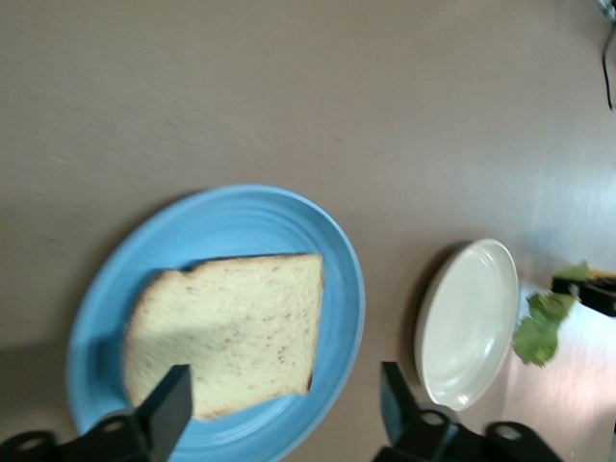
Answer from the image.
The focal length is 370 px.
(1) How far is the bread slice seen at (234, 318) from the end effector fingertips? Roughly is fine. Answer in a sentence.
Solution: The bread slice seen at (234, 318) is located 3 inches from the end effector's fingertips.
